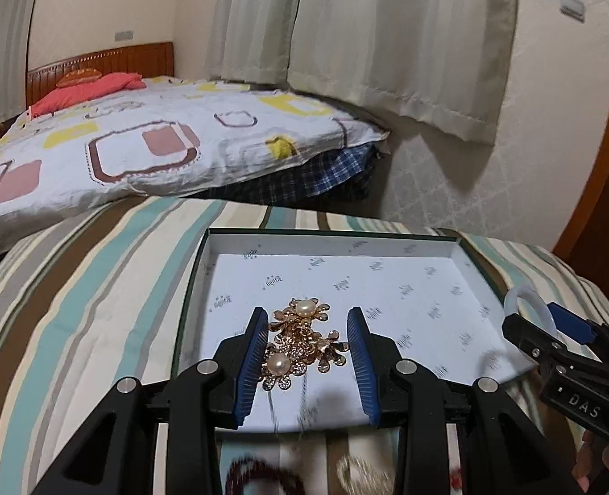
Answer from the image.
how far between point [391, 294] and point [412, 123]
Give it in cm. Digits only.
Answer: 76.8
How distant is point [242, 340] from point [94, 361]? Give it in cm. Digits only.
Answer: 19.0
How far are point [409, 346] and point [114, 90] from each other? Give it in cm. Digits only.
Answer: 206.2
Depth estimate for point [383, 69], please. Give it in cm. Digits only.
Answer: 71.7
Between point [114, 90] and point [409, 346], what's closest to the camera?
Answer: point [409, 346]
